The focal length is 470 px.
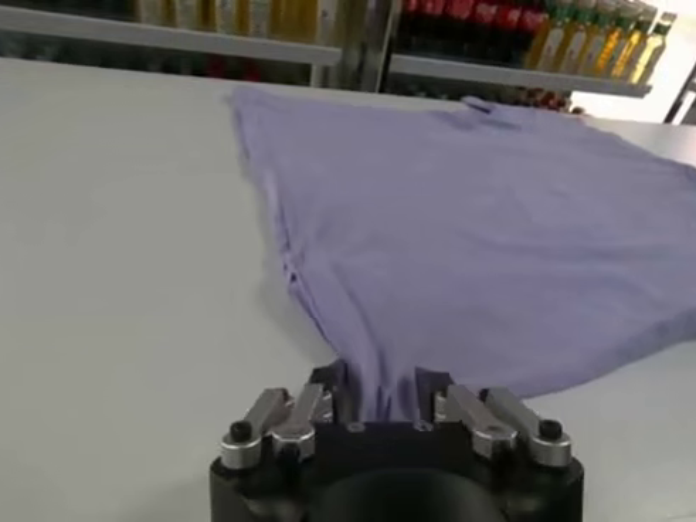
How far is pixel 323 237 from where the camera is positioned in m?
0.32

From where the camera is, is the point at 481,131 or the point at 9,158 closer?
the point at 9,158

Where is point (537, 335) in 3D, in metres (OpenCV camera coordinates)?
(0.116, 0.045, 0.282)

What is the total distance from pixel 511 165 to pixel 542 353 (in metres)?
0.28

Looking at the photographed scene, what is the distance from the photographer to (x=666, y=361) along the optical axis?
288 millimetres

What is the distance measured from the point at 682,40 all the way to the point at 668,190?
2063mm

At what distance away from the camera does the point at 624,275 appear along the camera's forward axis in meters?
0.35

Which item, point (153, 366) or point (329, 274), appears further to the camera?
point (329, 274)

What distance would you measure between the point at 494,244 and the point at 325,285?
0.15 metres

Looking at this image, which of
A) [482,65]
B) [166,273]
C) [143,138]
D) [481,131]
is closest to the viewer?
[166,273]

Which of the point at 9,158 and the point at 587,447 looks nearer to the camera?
the point at 587,447

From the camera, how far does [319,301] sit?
0.27 metres

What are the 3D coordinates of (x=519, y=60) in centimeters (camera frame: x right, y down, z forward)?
(45.9, -53.5, 124.9)

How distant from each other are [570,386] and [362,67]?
93.2 cm

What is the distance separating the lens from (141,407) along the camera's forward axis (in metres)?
0.20

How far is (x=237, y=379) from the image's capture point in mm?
223

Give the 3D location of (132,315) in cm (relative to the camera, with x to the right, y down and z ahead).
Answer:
(-11.1, 2.8, 24.0)

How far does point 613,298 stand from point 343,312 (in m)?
0.20

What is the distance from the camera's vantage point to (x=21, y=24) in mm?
886

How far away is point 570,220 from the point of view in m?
0.41

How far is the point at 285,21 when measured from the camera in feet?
3.35

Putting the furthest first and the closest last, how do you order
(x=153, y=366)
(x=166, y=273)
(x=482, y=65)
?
(x=482, y=65)
(x=166, y=273)
(x=153, y=366)

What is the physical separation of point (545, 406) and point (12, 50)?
1.22 m
